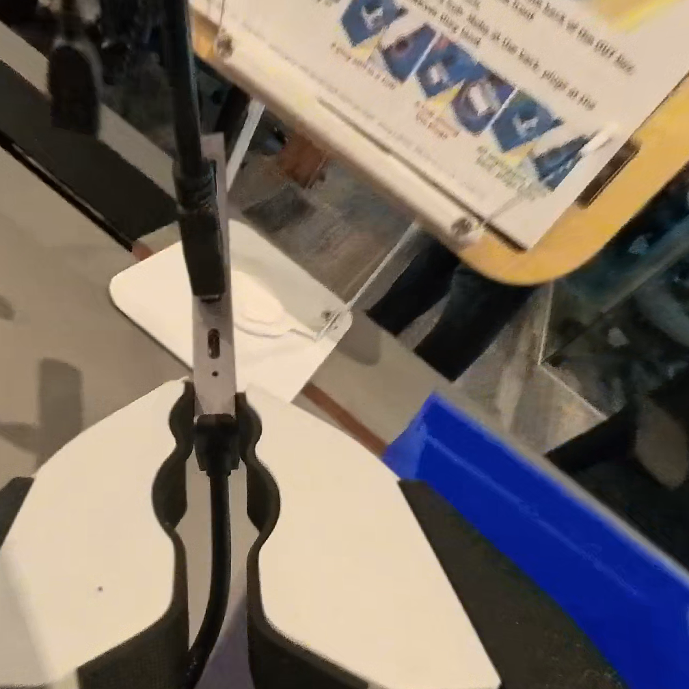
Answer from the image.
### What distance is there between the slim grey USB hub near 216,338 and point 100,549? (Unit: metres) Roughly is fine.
0.07 m.

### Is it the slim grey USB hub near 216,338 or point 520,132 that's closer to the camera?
The slim grey USB hub near 216,338.

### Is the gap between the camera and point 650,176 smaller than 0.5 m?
Yep.

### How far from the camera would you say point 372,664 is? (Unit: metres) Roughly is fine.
0.06 m.

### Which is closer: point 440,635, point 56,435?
Point 440,635.

